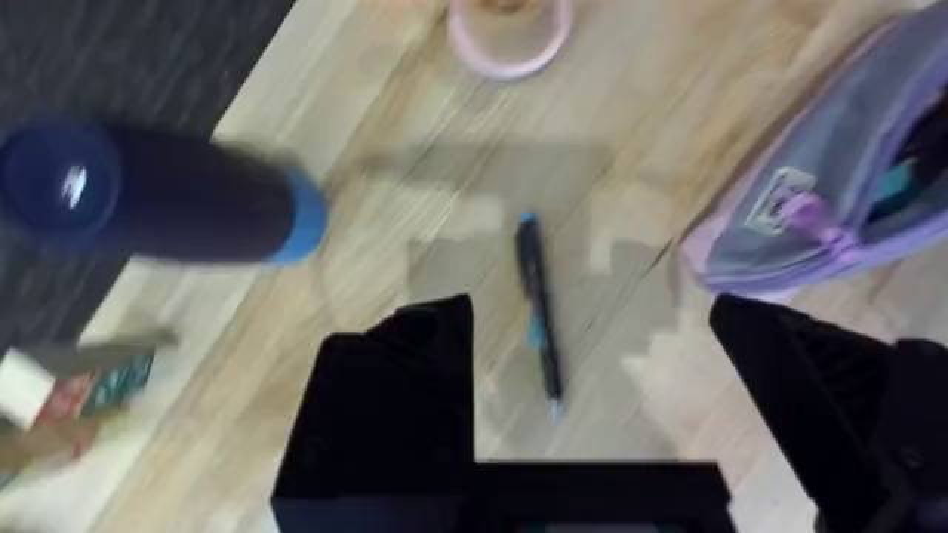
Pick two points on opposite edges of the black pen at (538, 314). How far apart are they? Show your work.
True size ≈ 14.6 cm
Opposite edges: (524, 214), (554, 417)
Apparent size = √((554 − 524)² + (417 − 214)²) = 205 px
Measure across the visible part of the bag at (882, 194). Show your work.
True size ≈ 10.6 cm
Opposite edges: (797, 116), (934, 242)
Apparent size = √((934 − 797)² + (242 − 116)²) = 186 px
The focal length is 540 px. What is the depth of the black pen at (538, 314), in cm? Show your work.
Depth = focal length × true size ÷ apparent size = 540 × 14.6 ÷ 205 = 38.5 cm
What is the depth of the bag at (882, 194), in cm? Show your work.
Depth = focal length × true size ÷ apparent size = 540 × 10.6 ÷ 186 = 30.8 cm
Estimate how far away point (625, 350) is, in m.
0.380
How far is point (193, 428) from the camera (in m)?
0.403
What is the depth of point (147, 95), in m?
1.346
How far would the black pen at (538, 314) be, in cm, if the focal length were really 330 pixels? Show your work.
Depth = focal length × true size ÷ apparent size = 330 × 14.6 ÷ 205 = 23.5 cm
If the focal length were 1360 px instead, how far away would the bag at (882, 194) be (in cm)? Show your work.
Depth = focal length × true size ÷ apparent size = 1360 × 10.6 ÷ 186 = 77.5 cm
